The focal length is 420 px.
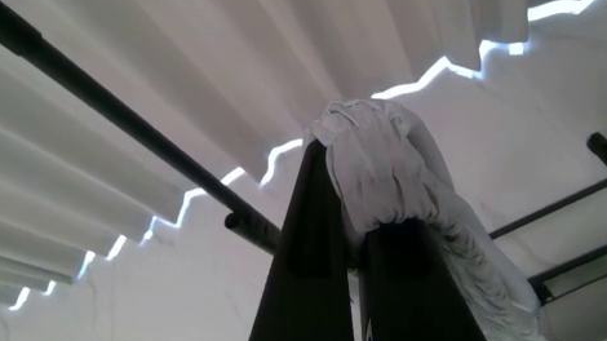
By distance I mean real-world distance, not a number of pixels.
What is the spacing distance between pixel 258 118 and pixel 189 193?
0.432 m

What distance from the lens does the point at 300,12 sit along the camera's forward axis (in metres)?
1.054

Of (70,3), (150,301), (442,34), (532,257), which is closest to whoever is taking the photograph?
(70,3)

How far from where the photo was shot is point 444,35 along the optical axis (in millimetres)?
1264

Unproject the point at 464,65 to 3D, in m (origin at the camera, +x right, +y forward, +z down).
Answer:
(0.520, 1.341, -0.342)

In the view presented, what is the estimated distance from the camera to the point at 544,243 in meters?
1.052

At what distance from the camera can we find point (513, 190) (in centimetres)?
114.3

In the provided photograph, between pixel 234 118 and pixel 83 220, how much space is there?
656 mm

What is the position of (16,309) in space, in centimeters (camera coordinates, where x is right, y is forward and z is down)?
(-116.2, 169.5, 56.1)

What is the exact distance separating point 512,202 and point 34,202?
1.422m

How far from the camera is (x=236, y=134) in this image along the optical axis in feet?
4.413

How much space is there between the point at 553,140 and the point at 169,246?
128.9 centimetres

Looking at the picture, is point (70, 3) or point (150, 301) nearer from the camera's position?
point (70, 3)

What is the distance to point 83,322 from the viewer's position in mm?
1539

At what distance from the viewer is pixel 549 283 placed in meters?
1.000

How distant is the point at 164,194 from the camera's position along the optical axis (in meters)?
1.493

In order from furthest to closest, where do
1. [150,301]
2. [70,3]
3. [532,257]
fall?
[150,301] > [532,257] > [70,3]

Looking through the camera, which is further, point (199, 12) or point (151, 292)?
point (151, 292)

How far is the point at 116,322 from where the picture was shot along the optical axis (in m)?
1.480

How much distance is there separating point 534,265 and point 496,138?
14.83 inches

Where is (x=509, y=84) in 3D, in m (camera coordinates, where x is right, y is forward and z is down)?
(0.636, 1.279, -0.266)

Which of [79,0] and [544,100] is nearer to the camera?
[79,0]

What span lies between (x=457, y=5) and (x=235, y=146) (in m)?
0.783
